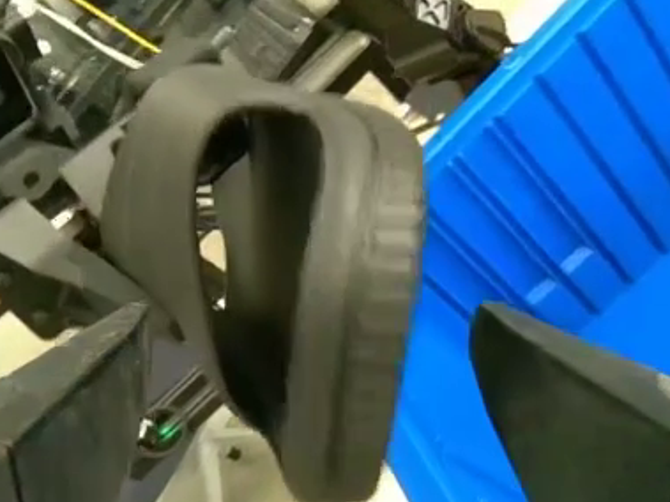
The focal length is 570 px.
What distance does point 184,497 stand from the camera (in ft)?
6.62

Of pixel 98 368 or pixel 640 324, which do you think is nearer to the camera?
pixel 98 368

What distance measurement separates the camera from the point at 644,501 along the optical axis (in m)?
0.07

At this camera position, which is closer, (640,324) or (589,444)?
(589,444)

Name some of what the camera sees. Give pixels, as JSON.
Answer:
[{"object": "slide", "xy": [297, 264]}]

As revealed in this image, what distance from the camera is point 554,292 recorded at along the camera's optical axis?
42.6cm

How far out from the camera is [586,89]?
358 millimetres

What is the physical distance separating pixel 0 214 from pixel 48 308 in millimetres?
34

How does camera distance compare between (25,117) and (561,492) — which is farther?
(25,117)

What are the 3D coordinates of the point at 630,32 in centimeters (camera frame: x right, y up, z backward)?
(16.9, 12.7, -34.9)

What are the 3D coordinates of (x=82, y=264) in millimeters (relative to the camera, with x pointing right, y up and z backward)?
(-83, -4, -178)

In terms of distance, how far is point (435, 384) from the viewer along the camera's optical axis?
33.8 cm

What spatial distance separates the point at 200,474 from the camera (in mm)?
1906

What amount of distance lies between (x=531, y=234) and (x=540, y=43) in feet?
0.40

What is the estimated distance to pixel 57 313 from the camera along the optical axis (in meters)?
0.18

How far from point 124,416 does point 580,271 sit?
0.39 metres

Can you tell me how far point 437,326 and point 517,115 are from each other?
5.64 inches

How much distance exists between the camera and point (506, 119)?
0.35 metres
